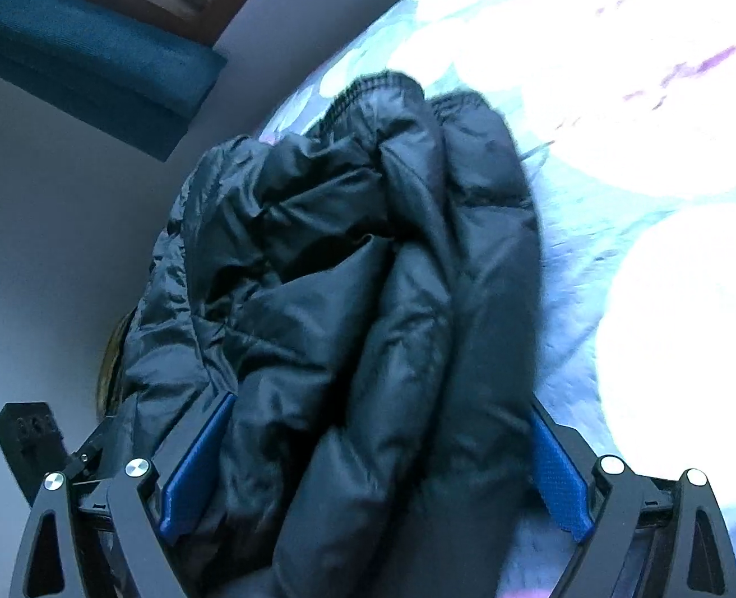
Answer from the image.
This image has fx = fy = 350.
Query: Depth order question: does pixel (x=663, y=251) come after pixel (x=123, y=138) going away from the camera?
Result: Nope
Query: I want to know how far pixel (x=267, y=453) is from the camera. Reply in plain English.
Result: It's about 8.6 centimetres away.
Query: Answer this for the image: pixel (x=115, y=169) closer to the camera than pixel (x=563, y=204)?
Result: Nope
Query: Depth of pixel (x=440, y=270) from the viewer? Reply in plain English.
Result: Looks like 9.5 centimetres.
